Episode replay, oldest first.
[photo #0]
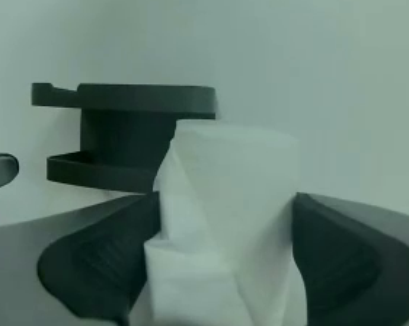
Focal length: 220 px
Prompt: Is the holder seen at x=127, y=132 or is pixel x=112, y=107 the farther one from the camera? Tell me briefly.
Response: The holder seen at x=127, y=132 is farther.

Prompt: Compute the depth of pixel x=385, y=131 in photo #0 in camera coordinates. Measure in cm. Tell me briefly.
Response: It's roughly 24.5 cm from the lens.

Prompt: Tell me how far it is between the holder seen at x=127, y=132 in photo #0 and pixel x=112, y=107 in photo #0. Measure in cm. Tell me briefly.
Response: Estimated: 9.4 cm.

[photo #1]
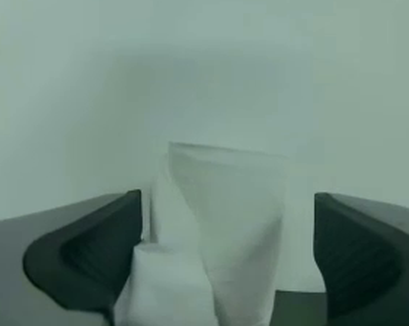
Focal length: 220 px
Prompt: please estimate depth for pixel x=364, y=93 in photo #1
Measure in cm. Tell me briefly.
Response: 15.3 cm or so.

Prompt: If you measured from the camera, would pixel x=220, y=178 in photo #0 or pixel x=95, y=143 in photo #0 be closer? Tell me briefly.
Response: Pixel x=220, y=178 in photo #0 is in front.

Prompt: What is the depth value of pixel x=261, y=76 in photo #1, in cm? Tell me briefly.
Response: 17.6 cm from the camera.

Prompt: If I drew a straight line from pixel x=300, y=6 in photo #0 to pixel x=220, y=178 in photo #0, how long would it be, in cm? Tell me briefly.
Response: I get 26.3 cm.

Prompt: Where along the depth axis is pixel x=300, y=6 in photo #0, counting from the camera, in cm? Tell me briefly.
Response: 21.4 cm or so.

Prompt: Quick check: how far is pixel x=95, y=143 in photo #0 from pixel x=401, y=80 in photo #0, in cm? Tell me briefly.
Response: Around 42.1 cm.

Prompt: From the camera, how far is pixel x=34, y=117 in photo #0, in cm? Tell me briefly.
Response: Its depth is about 27.5 cm.

